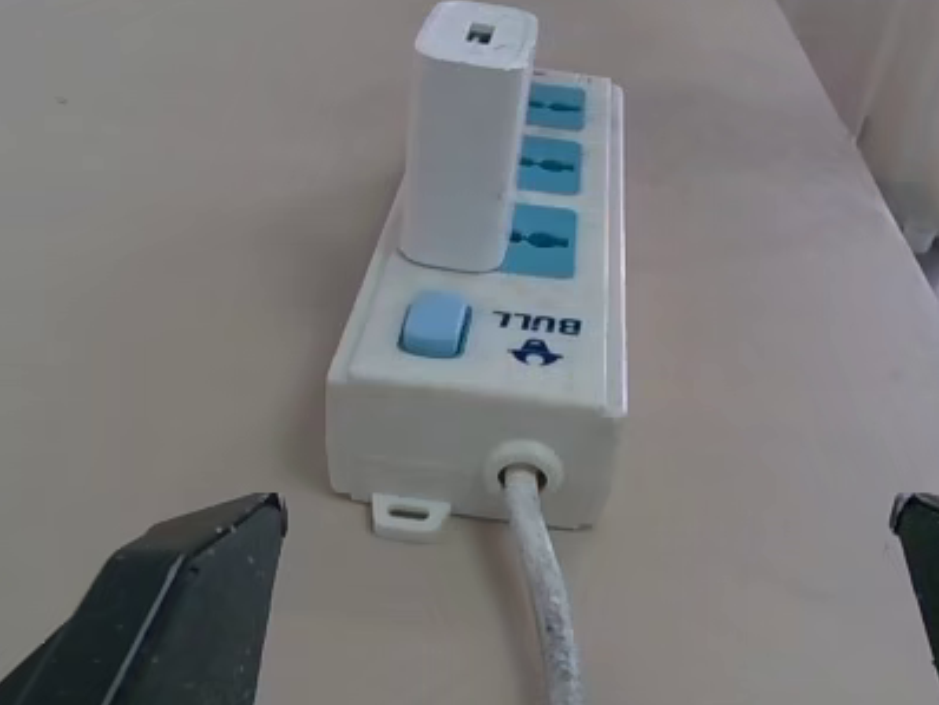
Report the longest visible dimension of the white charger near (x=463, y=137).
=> roughly 2.2 inches
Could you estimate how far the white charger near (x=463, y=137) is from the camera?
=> roughly 7.1 inches
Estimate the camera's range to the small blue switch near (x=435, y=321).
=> roughly 7.0 inches
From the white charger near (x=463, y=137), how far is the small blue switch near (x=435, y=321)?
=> roughly 1.5 inches
